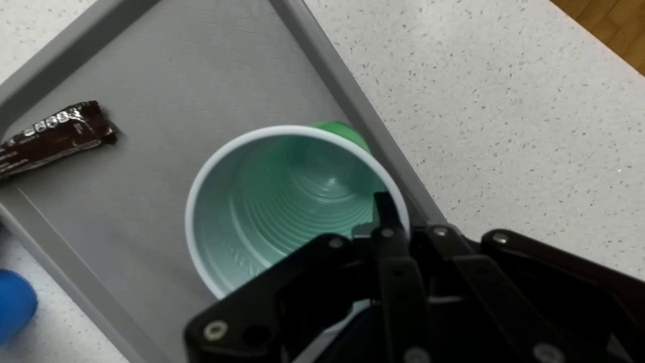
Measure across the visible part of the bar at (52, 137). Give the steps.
Physical size: about 3.1 cm
Opposite edges: (46, 118), (59, 158)
Apparent size = sqrt((59 - 46)^2 + (158 - 118)^2) = 42 px
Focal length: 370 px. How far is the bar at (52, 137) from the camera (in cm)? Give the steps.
Depth = focal length * physical size / apparent size = 370 * 3.1 / 42 = 27.3 cm
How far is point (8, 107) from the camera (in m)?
0.29
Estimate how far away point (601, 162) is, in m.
0.29
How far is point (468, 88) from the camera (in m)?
0.28
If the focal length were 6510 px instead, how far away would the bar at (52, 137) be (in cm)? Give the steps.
Depth = focal length * physical size / apparent size = 6510 * 3.1 / 42 = 480.5 cm
